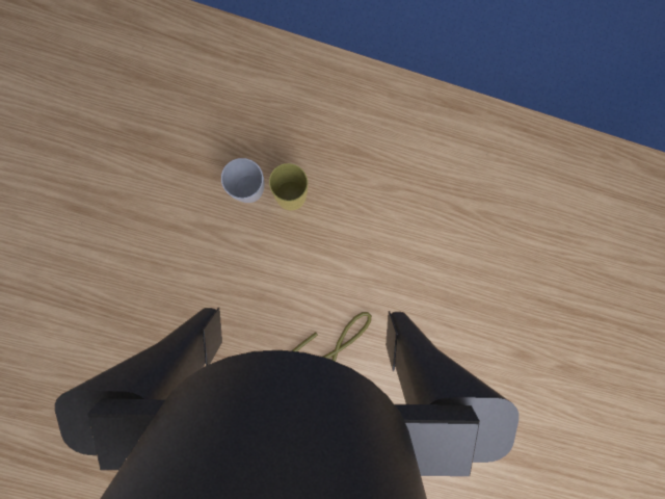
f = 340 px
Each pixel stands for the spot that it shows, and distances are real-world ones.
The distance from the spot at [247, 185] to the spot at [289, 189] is 6 centimetres.
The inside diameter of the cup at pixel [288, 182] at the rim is 5 centimetres.
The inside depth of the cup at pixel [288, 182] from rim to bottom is 8 centimetres.
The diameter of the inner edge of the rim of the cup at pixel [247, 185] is 5 centimetres.
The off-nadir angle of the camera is 6 deg.
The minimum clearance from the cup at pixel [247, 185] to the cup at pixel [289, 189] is 1 centimetre.
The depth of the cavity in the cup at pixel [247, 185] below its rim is 6 centimetres.
